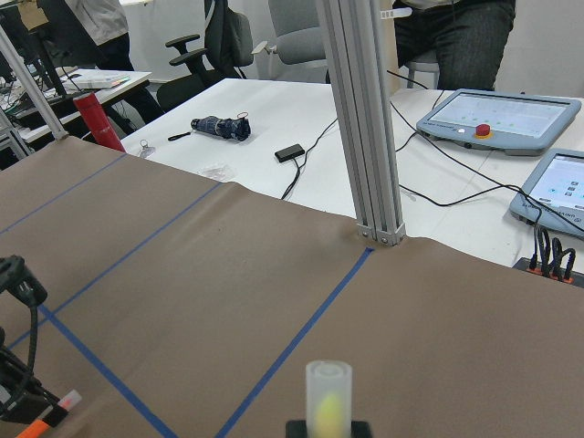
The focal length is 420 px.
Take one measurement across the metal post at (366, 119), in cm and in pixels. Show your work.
Actual span ≈ 6.3 cm
Opposite edges: (340, 125), (390, 115)
Span in pixels = √((390 − 340)² + (125 − 115)²) = 51 px
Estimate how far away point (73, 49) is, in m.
1.963
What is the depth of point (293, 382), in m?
0.489
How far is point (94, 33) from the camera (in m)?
2.583
